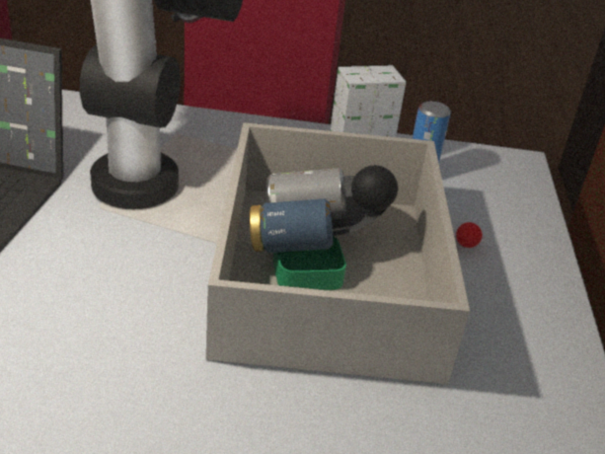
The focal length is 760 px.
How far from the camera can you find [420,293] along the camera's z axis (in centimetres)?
108.1

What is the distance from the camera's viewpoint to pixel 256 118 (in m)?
1.475

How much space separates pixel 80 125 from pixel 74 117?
34 millimetres

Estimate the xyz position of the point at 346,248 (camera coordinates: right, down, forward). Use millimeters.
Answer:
(67, 32, 1151)

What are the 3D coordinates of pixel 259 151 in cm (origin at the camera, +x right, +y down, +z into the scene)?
(-6.9, -12.0, 121.5)

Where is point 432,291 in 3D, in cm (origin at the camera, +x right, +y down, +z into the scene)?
(17.6, 8.8, 104.4)

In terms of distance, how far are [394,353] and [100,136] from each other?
722 mm

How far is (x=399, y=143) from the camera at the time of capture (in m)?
1.198

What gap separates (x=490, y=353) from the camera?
39.46 inches

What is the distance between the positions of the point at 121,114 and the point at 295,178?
0.892 feet

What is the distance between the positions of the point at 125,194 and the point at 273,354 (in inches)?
15.40

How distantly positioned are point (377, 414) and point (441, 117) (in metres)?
0.555

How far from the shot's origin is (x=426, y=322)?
89.1 centimetres

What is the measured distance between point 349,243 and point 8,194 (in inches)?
20.96

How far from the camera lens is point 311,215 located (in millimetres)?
1023

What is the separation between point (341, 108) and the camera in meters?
1.275

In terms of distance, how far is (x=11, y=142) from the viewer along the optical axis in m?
1.209

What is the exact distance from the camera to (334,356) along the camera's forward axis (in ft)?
3.047
